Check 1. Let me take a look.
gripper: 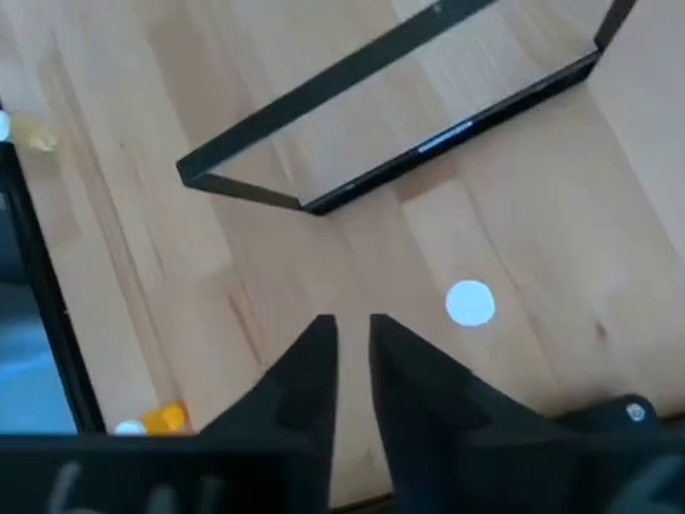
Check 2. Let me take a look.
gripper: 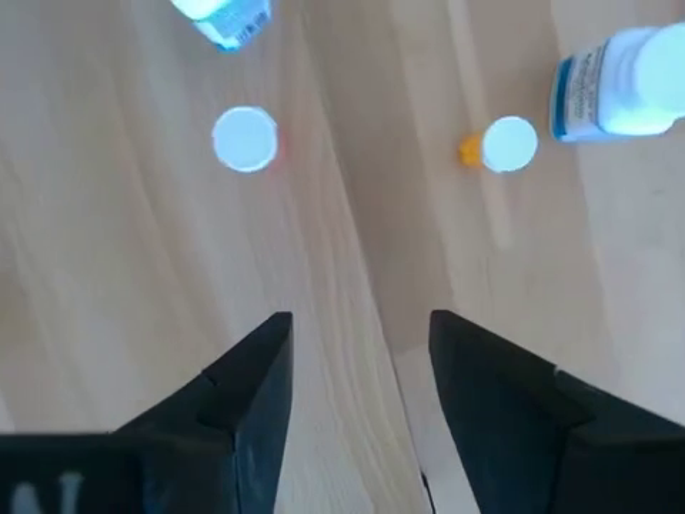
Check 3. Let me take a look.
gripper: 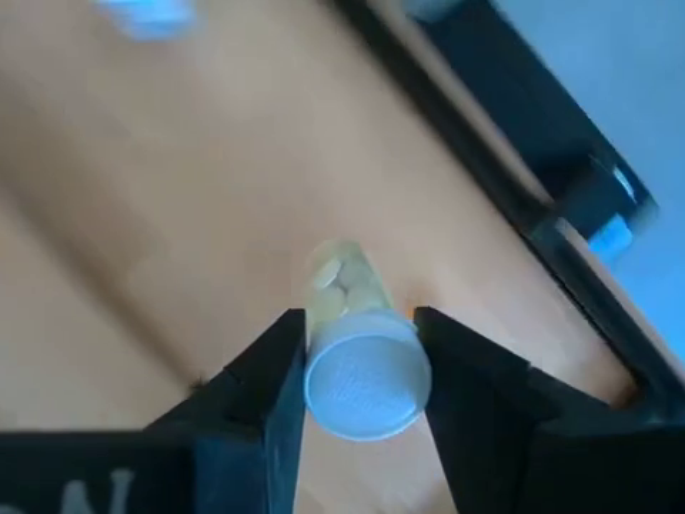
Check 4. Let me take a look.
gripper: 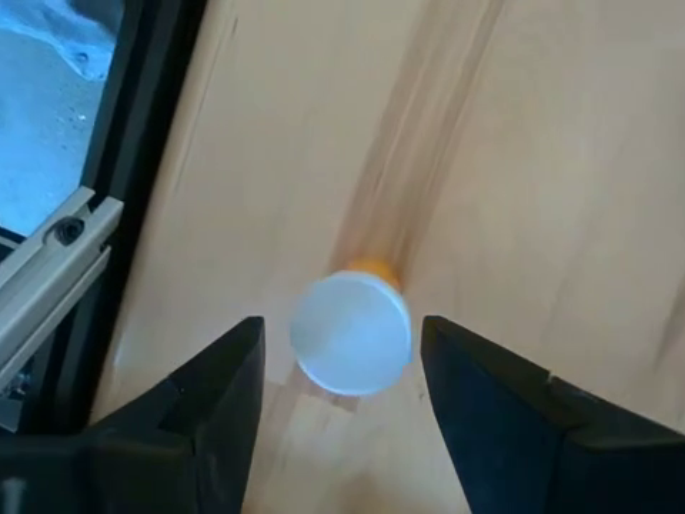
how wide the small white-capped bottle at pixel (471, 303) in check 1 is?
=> 3.2 cm
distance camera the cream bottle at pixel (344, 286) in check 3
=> 11.9 cm
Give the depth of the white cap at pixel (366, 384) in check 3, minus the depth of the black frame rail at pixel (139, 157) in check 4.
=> -7.7 cm
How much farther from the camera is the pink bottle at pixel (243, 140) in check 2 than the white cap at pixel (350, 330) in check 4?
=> 9.5 cm
